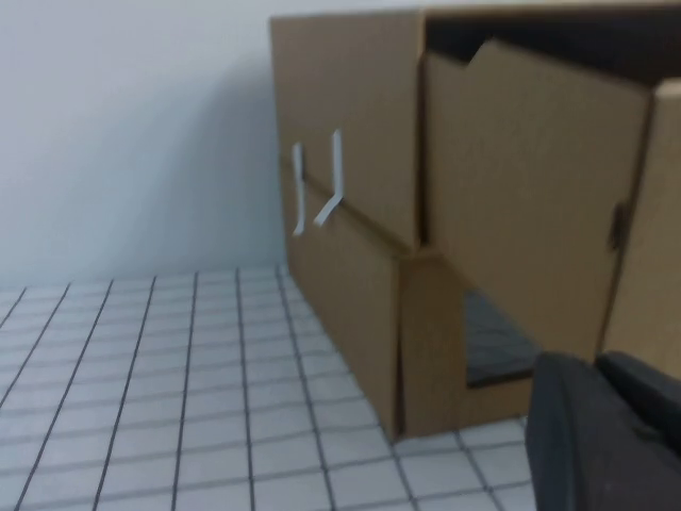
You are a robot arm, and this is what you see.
Operator: What distance separates the surface at column 211, row 432 from the plain white wall at pixel column 129, row 128 in millimeters? No need to be exact. Reply in plain English.
Robot: Approximately 391 millimetres.
Operator: What's the range from the camera to the plain white wall at pixel column 129, row 128 in millimeters? No need to be exact. Reply in plain English.
Robot: 736 millimetres, roughly.
Operator: The surface at column 57, row 421 is it farther from camera than the surface at column 609, row 416?
Robot: Yes
Operator: Which one's further back, the surface at column 73, row 279 or the surface at column 363, row 285? Reply in plain English.
Robot: Farther: the surface at column 73, row 279
